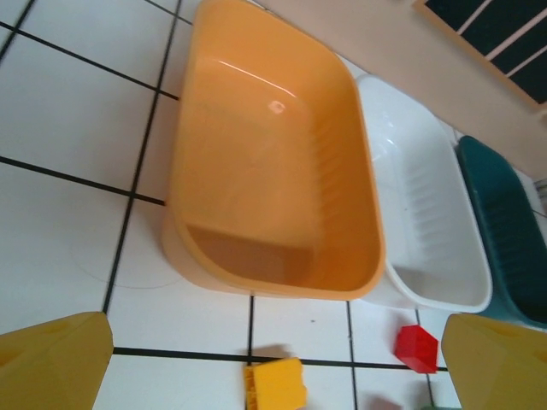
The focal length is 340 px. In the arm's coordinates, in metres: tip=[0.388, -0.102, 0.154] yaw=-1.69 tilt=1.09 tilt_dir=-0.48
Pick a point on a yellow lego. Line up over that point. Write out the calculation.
Yellow lego: at (275, 384)
Spot straight below the gripper: (138, 363)
Gap right in the picture ~ 0.087 m
Gap up in the picture ~ -0.010 m
Picture right, in the arm's axes = (cos(yaw), sin(yaw)) = (cos(-1.69), sin(-1.69)) = (-0.119, -0.993)
Picture up, in the arm's axes = (-sin(yaw), cos(yaw)) = (0.993, -0.119)
Move = gap right * picture right + gap up * picture up = 0.087 * (-0.119, -0.993) + (-0.010) * (0.993, -0.119) = (-0.020, -0.085) m
Goal = tip + move = (0.388, -0.102) + (-0.020, -0.085) = (0.368, -0.187) m
Distance to move = sqrt((-0.020)**2 + (-0.085)**2) = 0.087 m
Lined up before the move (within 0.02 m)? 0.087 >= 0.02, so no
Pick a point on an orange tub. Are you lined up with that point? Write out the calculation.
Orange tub: at (273, 171)
Spot straight below the gripper: (138, 363)
Gap right in the picture ~ 0.088 m
Gap up in the picture ~ 0.166 m
Picture right, in the arm's axes = (cos(yaw), sin(yaw)) = (cos(-1.69), sin(-1.69)) = (-0.119, -0.993)
Picture up, in the arm's axes = (-sin(yaw), cos(yaw)) = (0.993, -0.119)
Move = gap right * picture right + gap up * picture up = 0.088 * (-0.119, -0.993) + 0.166 * (0.993, -0.119) = (0.154, -0.107) m
Goal = tip + move = (0.388, -0.102) + (0.154, -0.107) = (0.542, -0.209) m
Distance to move = sqrt(0.154**2 + (-0.107)**2) = 0.188 m
Lined up (within 0.02 m)? 0.188 >= 0.02, so no
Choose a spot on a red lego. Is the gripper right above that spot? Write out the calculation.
Red lego: at (416, 348)
Spot straight below the gripper: (138, 363)
Gap right in the picture ~ 0.233 m
Gap up in the picture ~ 0.022 m
Picture right, in the arm's axes = (cos(yaw), sin(yaw)) = (cos(-1.69), sin(-1.69)) = (-0.119, -0.993)
Picture up, in the arm's axes = (-sin(yaw), cos(yaw)) = (0.993, -0.119)
Move = gap right * picture right + gap up * picture up = 0.233 * (-0.119, -0.993) + 0.022 * (0.993, -0.119) = (-0.006, -0.234) m
Goal = tip + move = (0.388, -0.102) + (-0.006, -0.234) = (0.382, -0.336) m
Distance to move = sqrt((-0.006)**2 + (-0.234)**2) = 0.234 m
Lined up (within 0.02 m)? 0.234 >= 0.02, so no
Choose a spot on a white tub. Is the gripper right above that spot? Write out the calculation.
White tub: at (427, 222)
Spot straight below the gripper: (138, 363)
Gap right in the picture ~ 0.302 m
Gap up in the picture ~ 0.167 m
Picture right, in the arm's axes = (cos(yaw), sin(yaw)) = (cos(-1.69), sin(-1.69)) = (-0.119, -0.993)
Picture up, in the arm's axes = (-sin(yaw), cos(yaw)) = (0.993, -0.119)
Move = gap right * picture right + gap up * picture up = 0.302 * (-0.119, -0.993) + 0.167 * (0.993, -0.119) = (0.130, -0.320) m
Goal = tip + move = (0.388, -0.102) + (0.130, -0.320) = (0.518, -0.422) m
Distance to move = sqrt(0.130**2 + (-0.320)**2) = 0.345 m
Lined up (within 0.02 m)? 0.345 >= 0.02, so no
